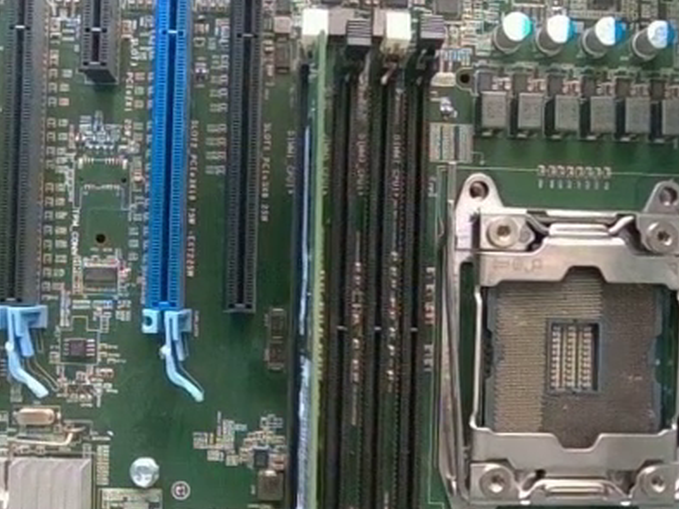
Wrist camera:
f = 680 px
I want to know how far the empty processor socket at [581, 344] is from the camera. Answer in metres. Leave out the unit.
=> 0.202
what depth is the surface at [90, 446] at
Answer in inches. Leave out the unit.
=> 7.3
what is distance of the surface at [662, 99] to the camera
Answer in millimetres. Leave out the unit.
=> 211
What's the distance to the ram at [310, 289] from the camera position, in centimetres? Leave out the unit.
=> 18.6
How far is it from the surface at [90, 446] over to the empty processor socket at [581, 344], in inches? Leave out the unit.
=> 5.7
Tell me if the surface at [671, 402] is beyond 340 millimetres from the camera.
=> no
